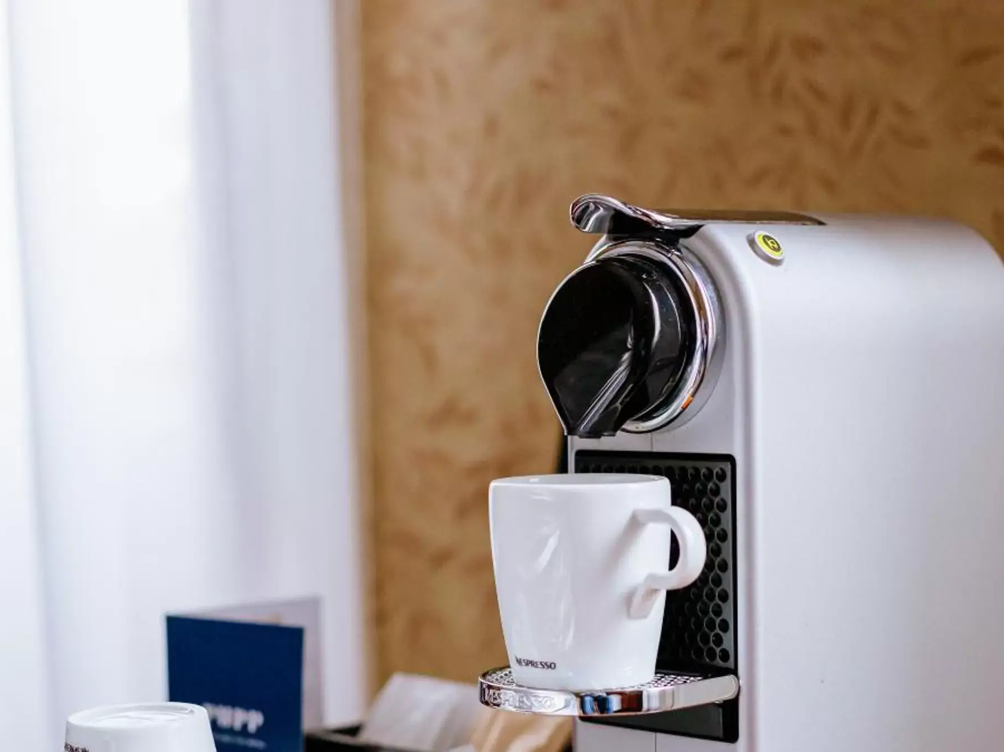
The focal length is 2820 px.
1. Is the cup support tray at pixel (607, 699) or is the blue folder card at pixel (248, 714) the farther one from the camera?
The blue folder card.
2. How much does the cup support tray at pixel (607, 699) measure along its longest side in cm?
9.4 centimetres.
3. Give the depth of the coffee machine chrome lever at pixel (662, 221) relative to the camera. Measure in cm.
106.6 centimetres.
